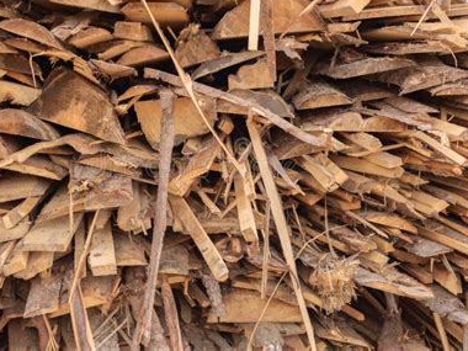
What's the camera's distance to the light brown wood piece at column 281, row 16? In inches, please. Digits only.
74.4
